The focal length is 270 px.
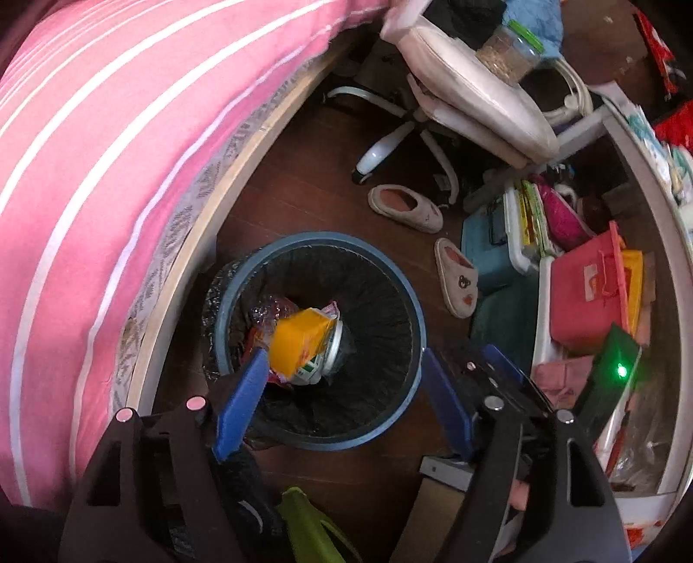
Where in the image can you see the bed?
(87, 173)

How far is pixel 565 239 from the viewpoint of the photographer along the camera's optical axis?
557 millimetres

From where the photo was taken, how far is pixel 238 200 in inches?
23.81

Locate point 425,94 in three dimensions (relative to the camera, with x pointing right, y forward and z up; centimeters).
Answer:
(16.6, 43.3, 38.6)

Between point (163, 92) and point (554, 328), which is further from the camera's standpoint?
point (554, 328)

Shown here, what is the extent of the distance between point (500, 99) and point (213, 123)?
516 mm

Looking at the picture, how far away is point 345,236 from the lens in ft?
1.13

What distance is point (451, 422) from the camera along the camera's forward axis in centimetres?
7.3

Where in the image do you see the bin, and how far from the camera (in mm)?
[318, 438], 279 mm

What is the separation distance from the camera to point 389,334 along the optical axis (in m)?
0.41

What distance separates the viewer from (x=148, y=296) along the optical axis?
0.24 meters

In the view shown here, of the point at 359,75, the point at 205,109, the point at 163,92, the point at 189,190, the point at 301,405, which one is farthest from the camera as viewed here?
the point at 359,75

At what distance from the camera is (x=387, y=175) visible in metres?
0.82

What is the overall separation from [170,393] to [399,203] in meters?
0.79

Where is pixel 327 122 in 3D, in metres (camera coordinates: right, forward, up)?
(-0.061, 0.784, 0.537)

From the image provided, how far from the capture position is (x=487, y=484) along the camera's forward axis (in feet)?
0.13

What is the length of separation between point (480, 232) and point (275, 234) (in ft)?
2.11

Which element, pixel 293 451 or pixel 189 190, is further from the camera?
pixel 293 451

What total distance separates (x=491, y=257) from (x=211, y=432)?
818 mm
